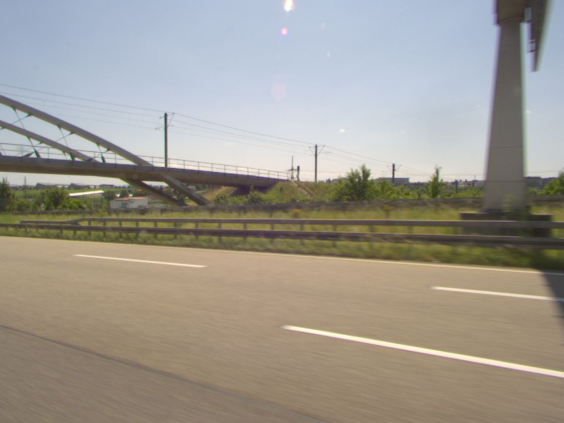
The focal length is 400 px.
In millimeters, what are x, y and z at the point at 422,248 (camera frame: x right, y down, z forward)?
(4516, 1149, 13014)

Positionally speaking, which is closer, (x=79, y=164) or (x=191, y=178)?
(x=79, y=164)

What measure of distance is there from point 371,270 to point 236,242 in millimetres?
7231

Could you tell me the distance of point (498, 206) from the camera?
44.6 ft

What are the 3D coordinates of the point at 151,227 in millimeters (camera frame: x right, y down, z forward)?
(-7398, 881, 22123)

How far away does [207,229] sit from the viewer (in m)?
20.0

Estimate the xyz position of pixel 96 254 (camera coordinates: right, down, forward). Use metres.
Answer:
(-6.68, 1.47, 13.97)

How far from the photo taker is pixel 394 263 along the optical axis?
12000 millimetres

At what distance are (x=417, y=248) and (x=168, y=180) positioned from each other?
40.6m

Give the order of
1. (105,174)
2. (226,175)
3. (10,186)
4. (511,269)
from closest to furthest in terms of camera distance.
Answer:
1. (511,269)
2. (105,174)
3. (226,175)
4. (10,186)

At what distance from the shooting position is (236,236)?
16.3 meters

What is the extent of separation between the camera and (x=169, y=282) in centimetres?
839

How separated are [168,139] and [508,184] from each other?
46.6 meters

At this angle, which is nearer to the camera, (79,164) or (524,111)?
(524,111)

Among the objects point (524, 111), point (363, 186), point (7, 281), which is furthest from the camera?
point (363, 186)

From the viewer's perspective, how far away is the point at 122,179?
179ft

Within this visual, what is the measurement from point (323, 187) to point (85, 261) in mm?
58704

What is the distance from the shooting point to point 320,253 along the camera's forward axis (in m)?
13.9

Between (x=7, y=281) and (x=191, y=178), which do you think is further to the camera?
(x=191, y=178)

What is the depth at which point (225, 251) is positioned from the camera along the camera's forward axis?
15.3 m

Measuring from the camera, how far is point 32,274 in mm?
9267

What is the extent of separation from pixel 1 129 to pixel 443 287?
50.4 m

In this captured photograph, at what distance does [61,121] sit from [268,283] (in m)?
38.5
